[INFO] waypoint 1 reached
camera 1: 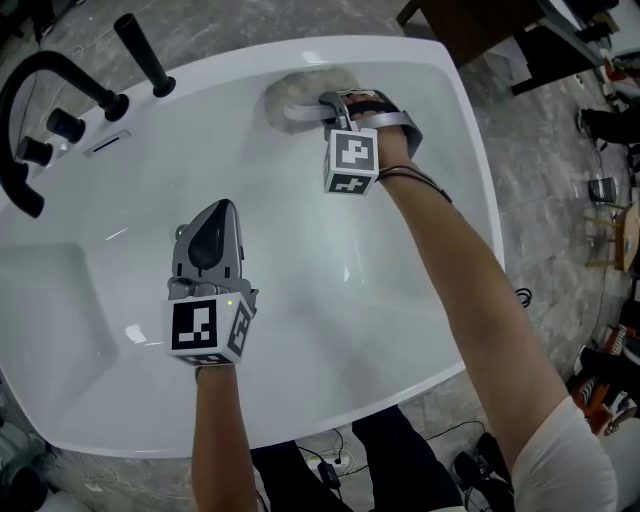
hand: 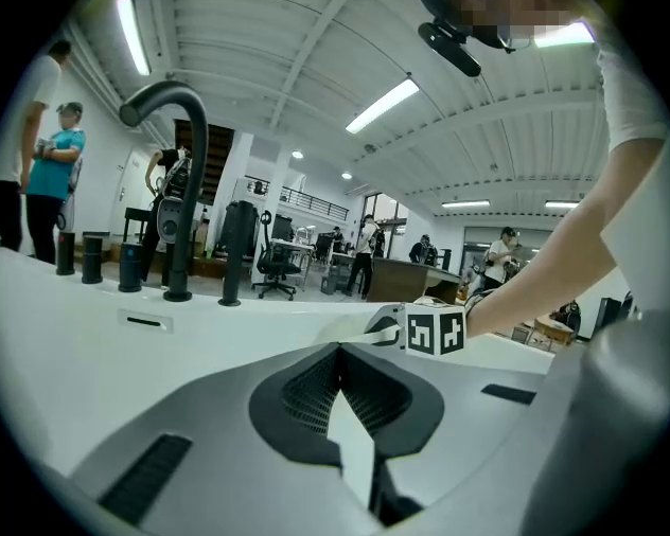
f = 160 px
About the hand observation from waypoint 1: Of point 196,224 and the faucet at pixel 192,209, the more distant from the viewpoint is point 196,224.
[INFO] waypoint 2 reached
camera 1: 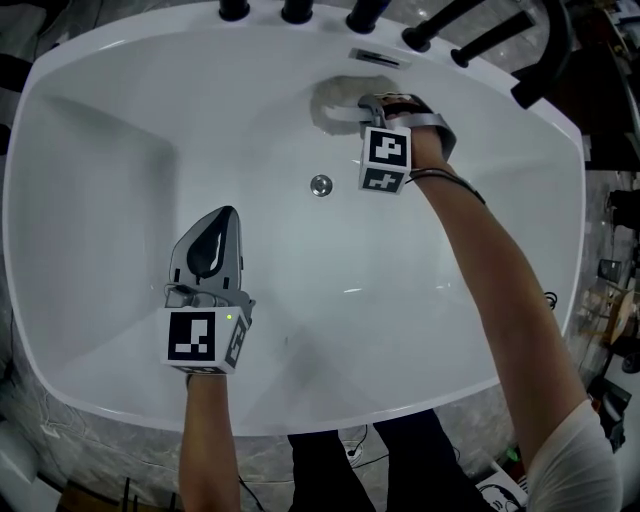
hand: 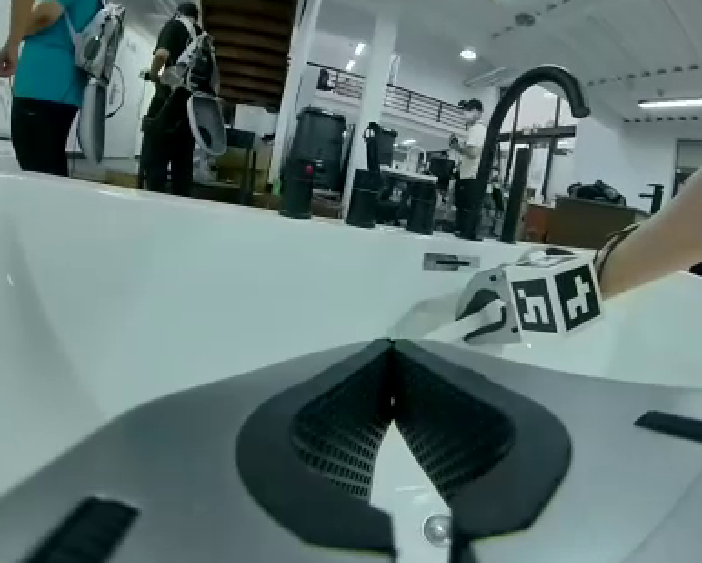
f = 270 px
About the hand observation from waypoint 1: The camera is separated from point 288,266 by 2.01 m.
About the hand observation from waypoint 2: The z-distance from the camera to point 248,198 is 2.53 m.
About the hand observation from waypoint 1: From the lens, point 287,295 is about 2.18 m away.
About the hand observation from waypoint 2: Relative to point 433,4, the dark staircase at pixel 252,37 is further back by 0.66 m.
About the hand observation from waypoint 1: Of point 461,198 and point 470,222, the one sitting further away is point 470,222.
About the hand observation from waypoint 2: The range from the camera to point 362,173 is 0.37 m.
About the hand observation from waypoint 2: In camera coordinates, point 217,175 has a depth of 2.56 m.
